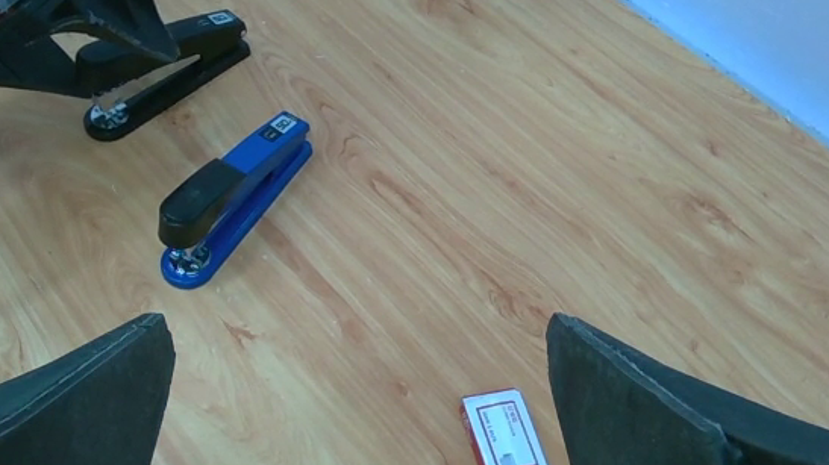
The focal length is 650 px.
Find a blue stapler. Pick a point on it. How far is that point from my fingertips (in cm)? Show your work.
Where the fingertips would meet: pixel (337, 333), depth ≈ 14.9 cm
Blue stapler: pixel (215, 205), depth ≈ 41.1 cm
Ahead = object depth - fingertip depth = 41.1 - 14.9 = 26.2 cm
Right of the fingertips ≈ -8.7 cm
Down from the fingertips ≈ -4.9 cm
Straight-line distance = sqrt(ahead^2 + right^2 + down^2) = sqrt(26.2^2 + (-8.7)^2 + (-4.9)^2) = 28.0 cm
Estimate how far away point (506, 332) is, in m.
0.447
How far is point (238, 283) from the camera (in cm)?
44.8
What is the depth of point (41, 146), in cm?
49.2
